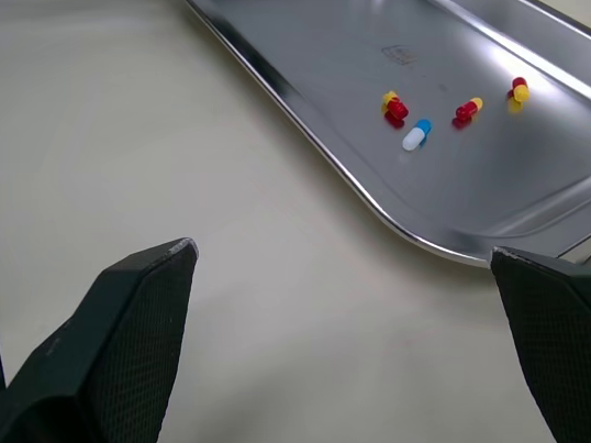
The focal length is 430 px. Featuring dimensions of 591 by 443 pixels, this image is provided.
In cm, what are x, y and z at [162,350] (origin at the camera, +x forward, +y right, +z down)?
(7.8, -2.4, 2.3)

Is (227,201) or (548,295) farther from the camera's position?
(227,201)

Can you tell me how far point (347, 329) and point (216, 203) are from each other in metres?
0.073

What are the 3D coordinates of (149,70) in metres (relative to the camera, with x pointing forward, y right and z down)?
(0.231, -0.077, -0.080)

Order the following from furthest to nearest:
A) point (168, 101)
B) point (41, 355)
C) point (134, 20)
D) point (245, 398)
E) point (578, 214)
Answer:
point (134, 20) → point (168, 101) → point (578, 214) → point (245, 398) → point (41, 355)

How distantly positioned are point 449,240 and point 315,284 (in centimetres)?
4.9

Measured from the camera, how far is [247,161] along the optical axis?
0.193 meters

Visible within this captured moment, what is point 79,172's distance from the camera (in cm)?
18.0

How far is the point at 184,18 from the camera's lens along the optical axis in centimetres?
27.3

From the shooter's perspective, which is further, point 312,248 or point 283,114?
point 283,114

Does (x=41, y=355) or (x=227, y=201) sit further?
(x=227, y=201)

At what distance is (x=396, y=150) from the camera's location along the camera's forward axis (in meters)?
0.208

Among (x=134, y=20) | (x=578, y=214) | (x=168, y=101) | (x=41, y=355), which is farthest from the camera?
(x=134, y=20)

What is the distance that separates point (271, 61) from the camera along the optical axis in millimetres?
247

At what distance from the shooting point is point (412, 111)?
23.2 cm

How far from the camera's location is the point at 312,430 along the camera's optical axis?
0.121m

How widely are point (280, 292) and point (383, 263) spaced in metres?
0.041

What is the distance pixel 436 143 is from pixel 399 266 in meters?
0.084

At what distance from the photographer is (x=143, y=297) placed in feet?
0.236

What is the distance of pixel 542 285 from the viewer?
0.079 meters

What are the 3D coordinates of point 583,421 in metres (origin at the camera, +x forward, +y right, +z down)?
(0.066, 0.047, 0.032)

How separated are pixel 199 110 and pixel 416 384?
0.518 feet

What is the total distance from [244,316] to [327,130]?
83 mm
